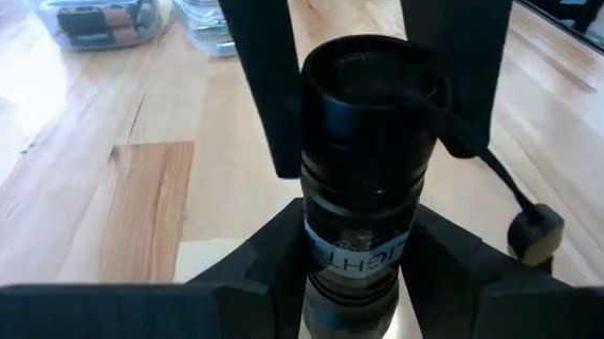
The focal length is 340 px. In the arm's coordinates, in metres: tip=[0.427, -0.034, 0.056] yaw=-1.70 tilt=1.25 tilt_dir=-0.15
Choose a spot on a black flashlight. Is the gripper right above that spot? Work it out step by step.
Black flashlight: at (366, 159)
Where the gripper would land: (352, 211)
Gap right in the picture ≈ -0.004 m
Gap up in the picture ≈ -0.026 m (measured in the arm's xy plane; from this camera angle, the point appears above the landing spot)
Picture right, in the arm's axes = (cos(yaw), sin(yaw)) = (cos(-1.70), sin(-1.70)) = (-0.129, -0.992)
Picture up, in the arm's axes = (-sin(yaw), cos(yaw)) = (0.992, -0.129)
Move = gap right × picture right + gap up × picture up = -0.004 × (-0.129, -0.992) + (-0.026) × (0.992, -0.129) = (-0.025, 0.007) m
Goal = tip + move = (0.427, -0.034) + (-0.025, 0.007) = (0.402, -0.027) m
Length of the move = √((-0.025)² + 0.007²) = 0.026 m
Lined up (within 0.02 m)? 0.026 ≥ 0.02, so no
